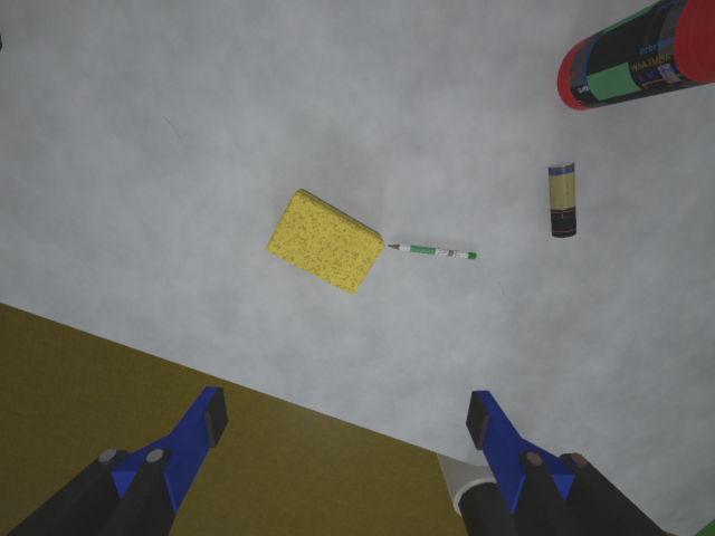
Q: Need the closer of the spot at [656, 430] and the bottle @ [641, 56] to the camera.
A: the bottle @ [641, 56]
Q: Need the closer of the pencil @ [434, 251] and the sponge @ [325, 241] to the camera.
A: the sponge
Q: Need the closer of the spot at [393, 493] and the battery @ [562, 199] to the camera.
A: the battery @ [562, 199]
